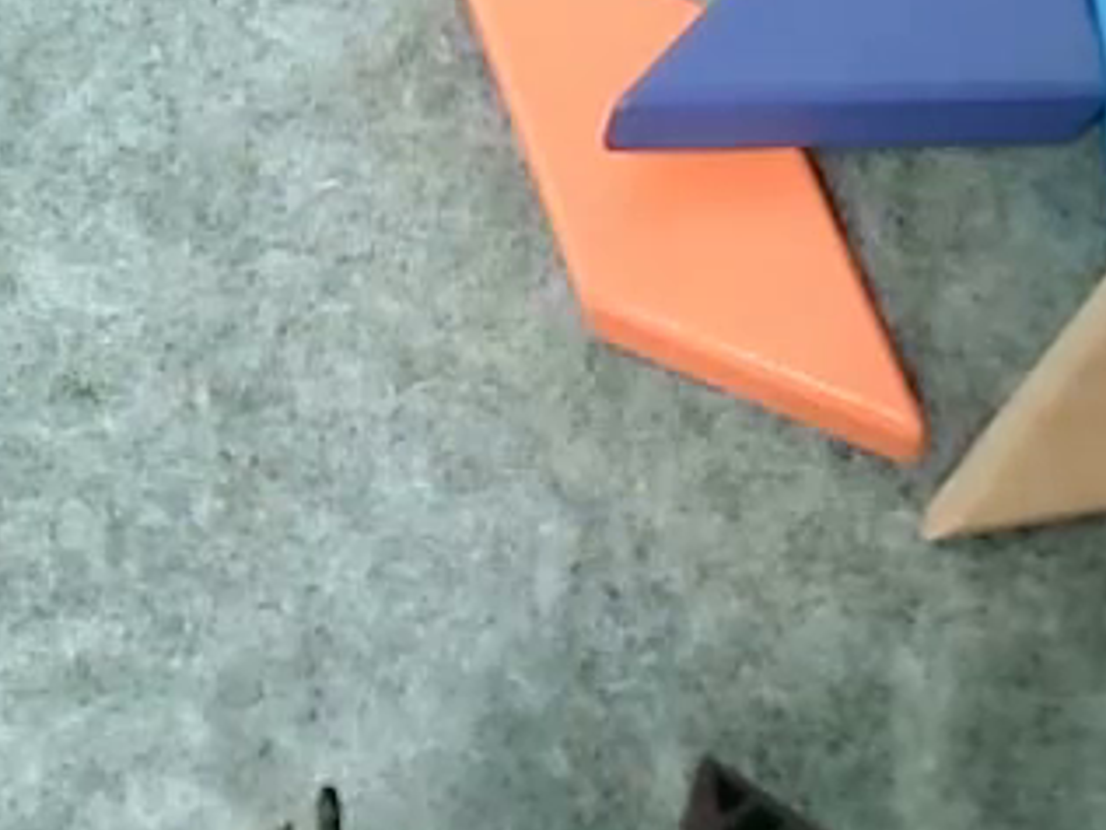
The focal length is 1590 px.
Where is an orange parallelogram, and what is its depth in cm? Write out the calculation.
Location: (684, 250)
Edges: (558, 244), (779, 147)
Span in the image = √((779 - 558)² + (244 - 147)²) = 241 px
True span ≈ 2.3 cm
Distance from the camera = focal length × true span / span in the image = 1590 × 2.3 / 241 = 15.2 cm
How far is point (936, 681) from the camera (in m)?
0.140
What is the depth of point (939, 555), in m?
0.142
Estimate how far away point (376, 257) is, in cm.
15.4
